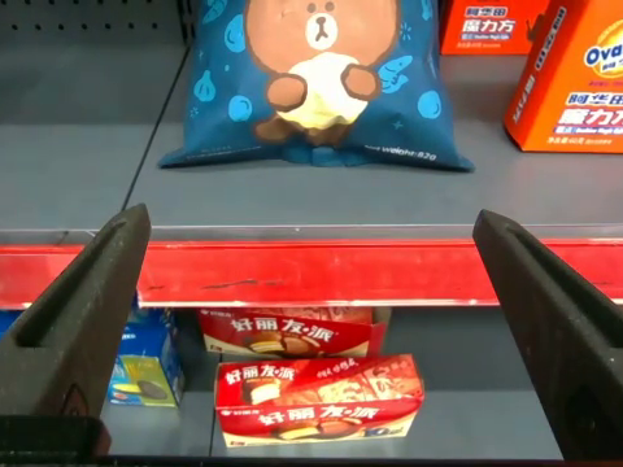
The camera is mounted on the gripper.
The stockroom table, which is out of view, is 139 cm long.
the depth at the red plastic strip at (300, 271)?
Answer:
About 25.0 centimeters
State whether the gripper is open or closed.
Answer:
Open
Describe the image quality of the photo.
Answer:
Fairly clear, slightly soft
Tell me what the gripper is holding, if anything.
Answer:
The gripper is not holding anything.
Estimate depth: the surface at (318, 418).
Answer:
About 50.5 centimeters
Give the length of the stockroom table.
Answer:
139 cm
